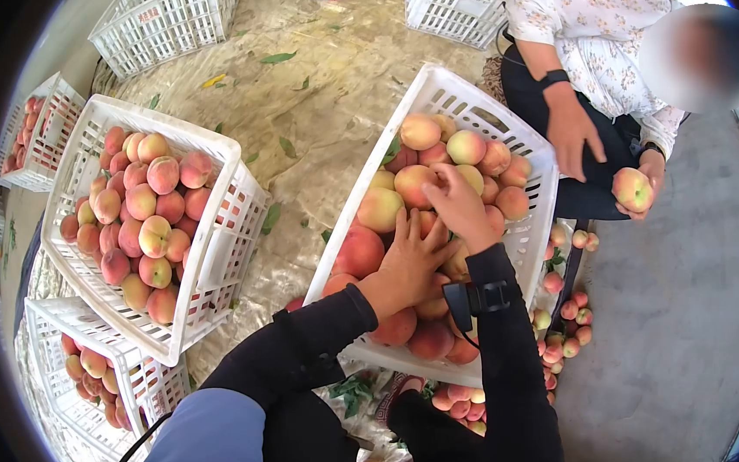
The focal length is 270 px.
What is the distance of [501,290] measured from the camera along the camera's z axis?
0.292m

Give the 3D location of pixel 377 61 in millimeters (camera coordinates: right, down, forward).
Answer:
(15, -538, 724)

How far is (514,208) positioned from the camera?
46.6 cm

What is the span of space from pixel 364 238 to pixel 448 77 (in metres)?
0.332

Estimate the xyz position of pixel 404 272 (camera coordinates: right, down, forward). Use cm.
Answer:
(4.5, 5.4, 34.6)

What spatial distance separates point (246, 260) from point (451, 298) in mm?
474

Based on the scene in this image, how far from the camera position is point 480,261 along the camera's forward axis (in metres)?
0.317

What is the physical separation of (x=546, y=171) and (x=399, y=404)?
2.098 feet

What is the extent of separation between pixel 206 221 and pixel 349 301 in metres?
0.218

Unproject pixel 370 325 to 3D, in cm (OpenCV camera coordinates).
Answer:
(0.0, 11.0, 29.9)

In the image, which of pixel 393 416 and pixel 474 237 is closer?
pixel 474 237

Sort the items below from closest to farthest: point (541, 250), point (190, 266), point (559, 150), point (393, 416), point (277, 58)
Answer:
1. point (190, 266)
2. point (559, 150)
3. point (541, 250)
4. point (393, 416)
5. point (277, 58)

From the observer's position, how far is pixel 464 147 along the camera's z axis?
0.452 m

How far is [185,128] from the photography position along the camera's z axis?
314mm

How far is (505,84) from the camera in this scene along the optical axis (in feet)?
1.851

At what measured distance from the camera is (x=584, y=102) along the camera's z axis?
400mm

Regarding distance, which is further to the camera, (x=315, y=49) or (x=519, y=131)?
(x=315, y=49)

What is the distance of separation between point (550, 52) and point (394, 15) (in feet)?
2.297

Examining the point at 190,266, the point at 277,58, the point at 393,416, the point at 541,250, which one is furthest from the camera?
the point at 277,58

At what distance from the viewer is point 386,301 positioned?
0.322 meters

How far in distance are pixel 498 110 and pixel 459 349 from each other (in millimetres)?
458

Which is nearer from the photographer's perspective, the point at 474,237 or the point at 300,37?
the point at 474,237

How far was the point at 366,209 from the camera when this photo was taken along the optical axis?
1.370ft
